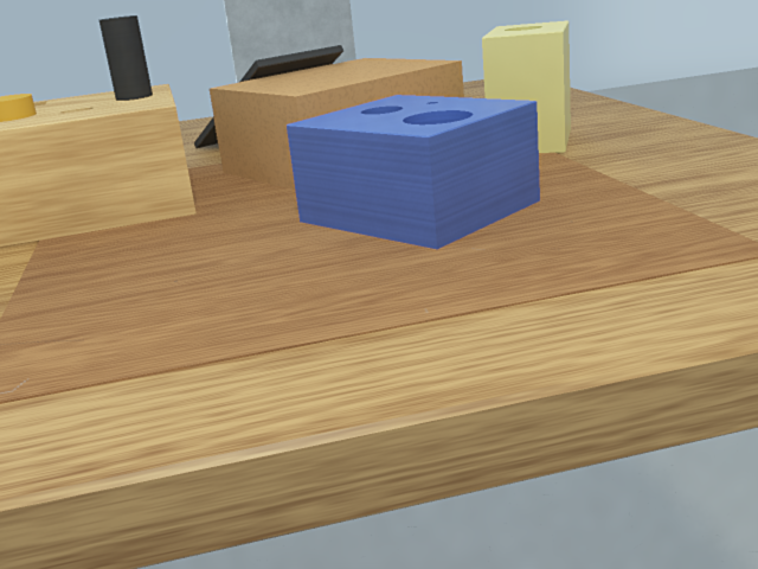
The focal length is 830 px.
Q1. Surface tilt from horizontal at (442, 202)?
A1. 90°

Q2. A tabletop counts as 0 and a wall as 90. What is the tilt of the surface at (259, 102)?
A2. 90°

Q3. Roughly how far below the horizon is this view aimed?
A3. 21°

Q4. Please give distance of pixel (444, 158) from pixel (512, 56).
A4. 15.9 centimetres

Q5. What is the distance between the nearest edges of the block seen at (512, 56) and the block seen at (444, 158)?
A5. 6.8 centimetres

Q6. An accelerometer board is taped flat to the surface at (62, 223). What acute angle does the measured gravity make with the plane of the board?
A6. 0°

